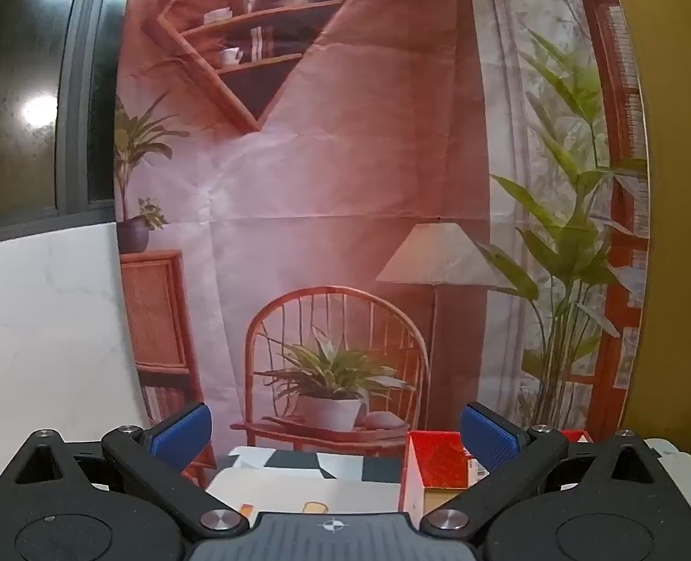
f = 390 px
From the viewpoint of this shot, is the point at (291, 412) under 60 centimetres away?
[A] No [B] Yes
A

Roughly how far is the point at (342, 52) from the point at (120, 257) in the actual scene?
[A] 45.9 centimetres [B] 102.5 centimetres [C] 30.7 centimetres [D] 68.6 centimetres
D

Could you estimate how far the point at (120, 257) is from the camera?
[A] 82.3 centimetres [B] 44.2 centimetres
A

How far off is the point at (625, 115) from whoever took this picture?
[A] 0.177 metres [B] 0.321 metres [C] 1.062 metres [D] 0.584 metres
D

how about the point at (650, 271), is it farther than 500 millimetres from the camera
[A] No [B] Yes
B

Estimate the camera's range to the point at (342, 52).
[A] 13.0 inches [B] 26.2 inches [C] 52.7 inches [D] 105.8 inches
B

